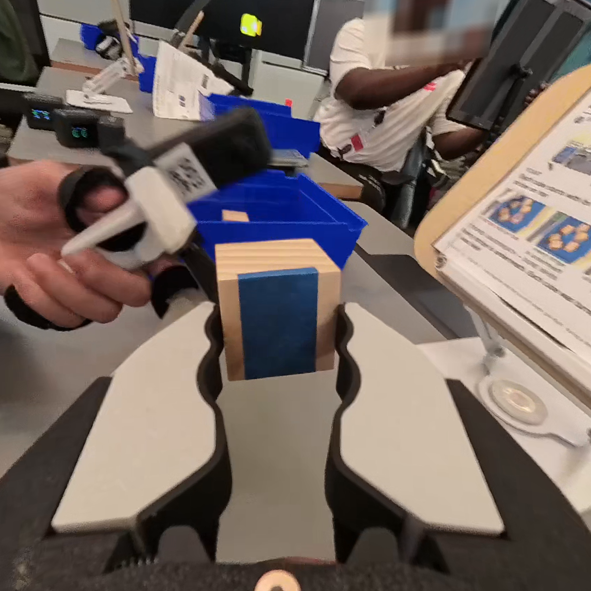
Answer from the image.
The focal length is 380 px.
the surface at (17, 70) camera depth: 2141 mm
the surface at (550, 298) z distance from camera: 312 mm
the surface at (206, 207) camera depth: 627 mm
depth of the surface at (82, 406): 80 mm
